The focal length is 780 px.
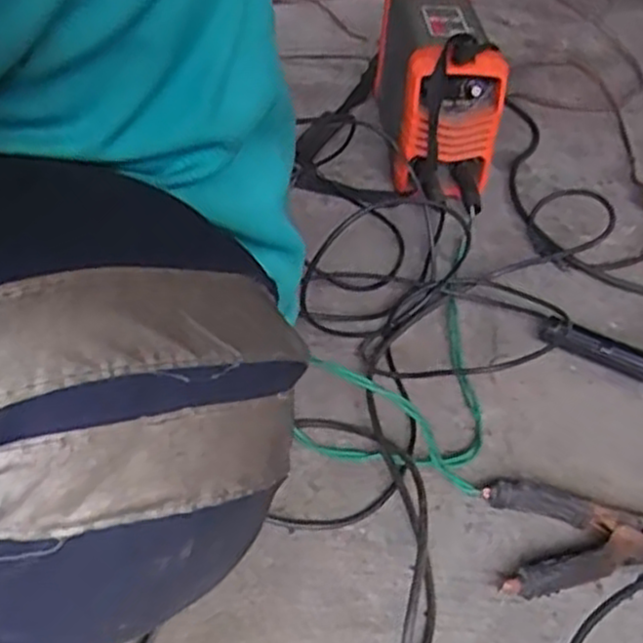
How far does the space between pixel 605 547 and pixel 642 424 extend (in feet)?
0.553

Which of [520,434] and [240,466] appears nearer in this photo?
[240,466]

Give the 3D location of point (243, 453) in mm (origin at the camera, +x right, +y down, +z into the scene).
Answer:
(-20, 33, 197)

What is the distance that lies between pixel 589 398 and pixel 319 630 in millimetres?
331

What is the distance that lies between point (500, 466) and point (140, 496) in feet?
1.649

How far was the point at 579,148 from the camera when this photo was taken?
3.347 ft

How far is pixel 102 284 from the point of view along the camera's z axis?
175mm

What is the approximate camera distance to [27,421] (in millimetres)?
166

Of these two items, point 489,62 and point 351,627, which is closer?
point 351,627

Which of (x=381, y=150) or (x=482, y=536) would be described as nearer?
(x=482, y=536)

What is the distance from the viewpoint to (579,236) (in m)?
0.848

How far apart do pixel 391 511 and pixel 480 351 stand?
210 millimetres

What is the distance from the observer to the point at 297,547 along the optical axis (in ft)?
1.883

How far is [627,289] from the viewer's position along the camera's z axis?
31.66 inches

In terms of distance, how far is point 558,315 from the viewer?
0.711m

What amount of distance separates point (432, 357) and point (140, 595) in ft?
1.804

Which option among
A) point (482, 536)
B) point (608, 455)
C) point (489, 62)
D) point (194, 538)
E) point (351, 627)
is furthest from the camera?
point (489, 62)

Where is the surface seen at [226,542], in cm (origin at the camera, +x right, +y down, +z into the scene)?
(-2.5, 5.8, 20.7)

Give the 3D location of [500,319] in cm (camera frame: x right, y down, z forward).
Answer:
(17.0, -0.2, 74.7)

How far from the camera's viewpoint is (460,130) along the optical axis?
844mm

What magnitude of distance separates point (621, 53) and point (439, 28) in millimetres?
477

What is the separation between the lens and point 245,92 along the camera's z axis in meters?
0.244

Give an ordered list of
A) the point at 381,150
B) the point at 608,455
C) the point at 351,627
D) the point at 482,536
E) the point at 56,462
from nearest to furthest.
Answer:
1. the point at 56,462
2. the point at 351,627
3. the point at 482,536
4. the point at 608,455
5. the point at 381,150
